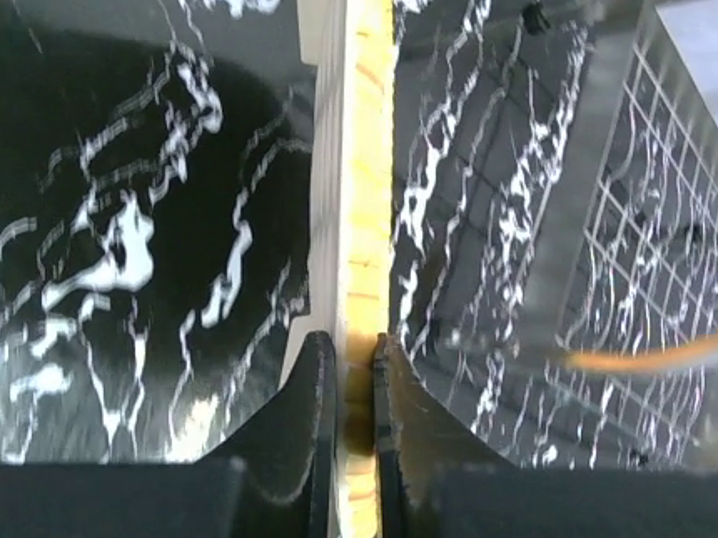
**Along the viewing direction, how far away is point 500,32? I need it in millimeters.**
About 461 mm.

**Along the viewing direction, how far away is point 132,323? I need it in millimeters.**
About 291 mm.

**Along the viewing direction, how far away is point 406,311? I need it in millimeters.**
About 414 mm.

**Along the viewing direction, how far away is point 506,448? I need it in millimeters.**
About 80 mm.

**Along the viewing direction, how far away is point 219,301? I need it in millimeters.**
About 320 mm.

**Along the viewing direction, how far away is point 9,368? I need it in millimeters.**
About 258 mm.

